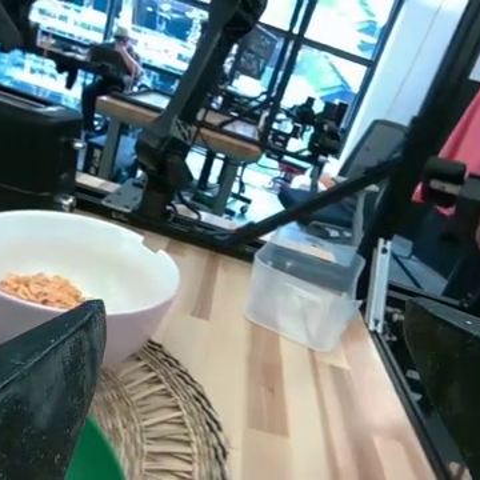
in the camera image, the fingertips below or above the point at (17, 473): above
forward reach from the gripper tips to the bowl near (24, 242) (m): 0.293
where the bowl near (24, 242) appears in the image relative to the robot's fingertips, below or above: above
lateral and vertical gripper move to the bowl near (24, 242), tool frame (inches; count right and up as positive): -7.8, -3.3
